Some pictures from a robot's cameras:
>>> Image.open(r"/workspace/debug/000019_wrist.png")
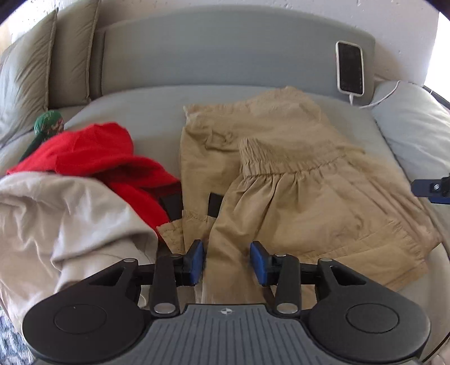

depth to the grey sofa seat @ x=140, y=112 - 399 mm
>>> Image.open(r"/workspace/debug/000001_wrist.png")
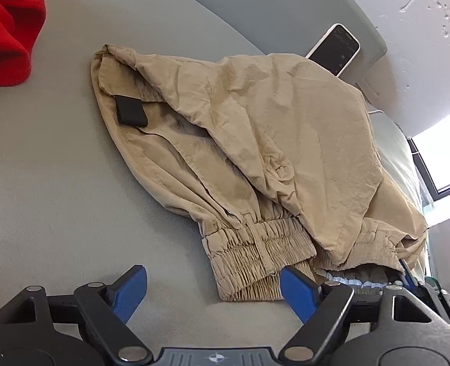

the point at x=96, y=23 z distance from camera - 235 mm
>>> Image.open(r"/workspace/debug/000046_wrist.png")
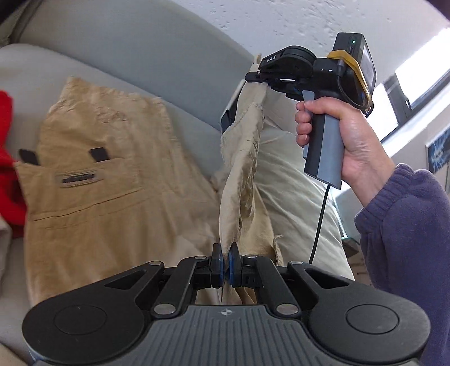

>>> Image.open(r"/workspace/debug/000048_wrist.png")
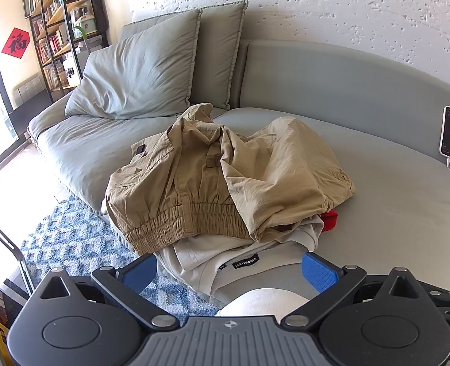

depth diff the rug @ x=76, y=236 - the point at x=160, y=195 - 568 mm
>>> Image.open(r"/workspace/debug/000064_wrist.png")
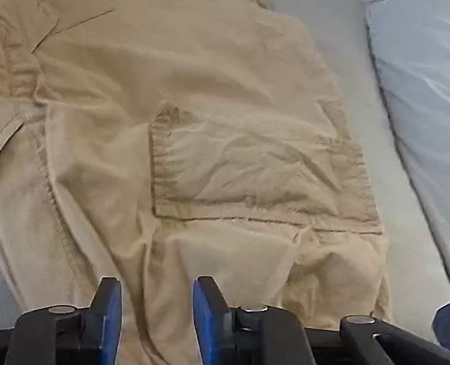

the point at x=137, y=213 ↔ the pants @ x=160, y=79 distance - 124 mm
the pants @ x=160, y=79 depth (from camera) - 310 mm
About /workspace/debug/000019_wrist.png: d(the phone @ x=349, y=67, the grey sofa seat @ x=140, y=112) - 564 mm
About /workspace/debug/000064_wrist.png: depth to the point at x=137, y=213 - 218 mm
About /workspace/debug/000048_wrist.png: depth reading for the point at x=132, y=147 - 571 mm
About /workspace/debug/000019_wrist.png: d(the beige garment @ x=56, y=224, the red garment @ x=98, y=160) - 72 mm
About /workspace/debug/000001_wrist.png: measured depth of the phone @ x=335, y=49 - 584 mm
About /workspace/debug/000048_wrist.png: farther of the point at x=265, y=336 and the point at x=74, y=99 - The point at x=74, y=99
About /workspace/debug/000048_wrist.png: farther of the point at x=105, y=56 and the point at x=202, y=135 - The point at x=105, y=56
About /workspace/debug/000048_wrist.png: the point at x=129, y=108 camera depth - 907 mm
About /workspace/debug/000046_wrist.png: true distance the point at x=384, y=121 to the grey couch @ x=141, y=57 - 1315 mm
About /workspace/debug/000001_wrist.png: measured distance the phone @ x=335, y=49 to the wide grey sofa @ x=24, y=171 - 664 mm
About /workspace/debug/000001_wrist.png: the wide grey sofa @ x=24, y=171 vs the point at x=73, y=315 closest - The point at x=73, y=315
